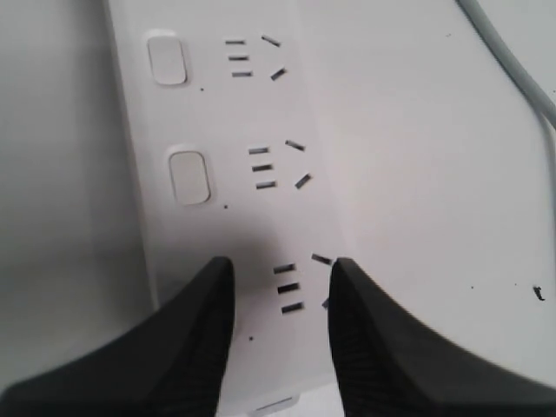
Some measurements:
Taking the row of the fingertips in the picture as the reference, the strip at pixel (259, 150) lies above it.
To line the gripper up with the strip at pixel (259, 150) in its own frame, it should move 8 mm left and 33 mm up.
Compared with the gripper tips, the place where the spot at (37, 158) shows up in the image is higher.
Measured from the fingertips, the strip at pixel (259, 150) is 60 mm away.
